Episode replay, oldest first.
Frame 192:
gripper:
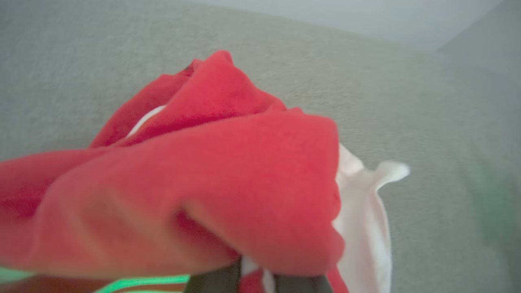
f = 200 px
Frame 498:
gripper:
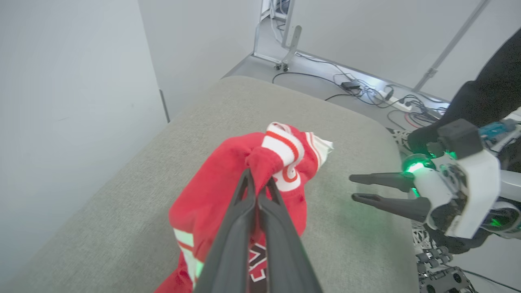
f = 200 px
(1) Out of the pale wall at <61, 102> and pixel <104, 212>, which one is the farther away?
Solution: pale wall at <61, 102>
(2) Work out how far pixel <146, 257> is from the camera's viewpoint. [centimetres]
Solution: 24.1
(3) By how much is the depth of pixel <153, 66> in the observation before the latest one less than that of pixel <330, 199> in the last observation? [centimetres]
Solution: 13.8
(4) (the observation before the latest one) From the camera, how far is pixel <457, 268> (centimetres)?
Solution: 21.9
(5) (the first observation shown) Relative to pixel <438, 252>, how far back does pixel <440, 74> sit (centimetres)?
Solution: 13.8
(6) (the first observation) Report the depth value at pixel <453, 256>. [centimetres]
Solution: 22.1
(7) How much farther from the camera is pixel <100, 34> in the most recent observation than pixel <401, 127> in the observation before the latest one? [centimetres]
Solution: 6.3
